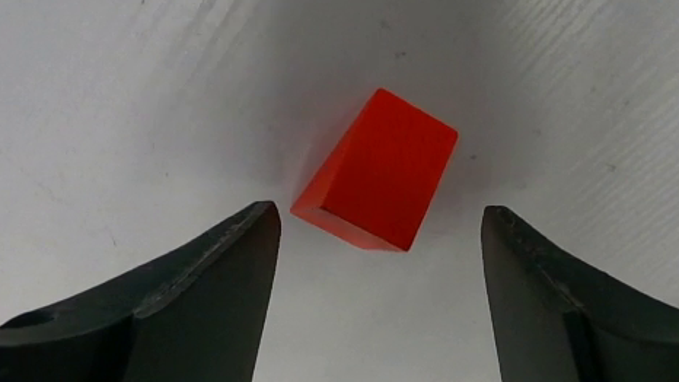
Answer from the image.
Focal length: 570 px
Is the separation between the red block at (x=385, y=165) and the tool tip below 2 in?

Yes

